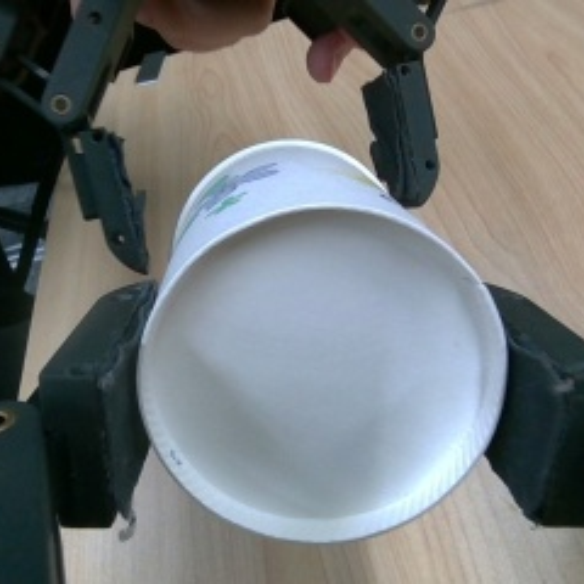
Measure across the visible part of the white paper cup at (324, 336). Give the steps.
Actual size ≈ 5.0 cm
Endpoints: (186, 485), (425, 229)
Apparent size = √((425 - 186)² + (485 - 229)²) = 350 px
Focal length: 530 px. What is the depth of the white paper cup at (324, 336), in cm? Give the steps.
Depth = focal length · actual size / apparent size = 530 · 5.0 / 350 = 7.6 cm
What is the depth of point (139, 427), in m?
0.08
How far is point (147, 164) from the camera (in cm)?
37.3
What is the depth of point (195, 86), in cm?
42.5
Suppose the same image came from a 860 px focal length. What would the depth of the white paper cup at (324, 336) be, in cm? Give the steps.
Depth = focal length · actual size / apparent size = 860 · 5.0 / 350 = 12.3 cm
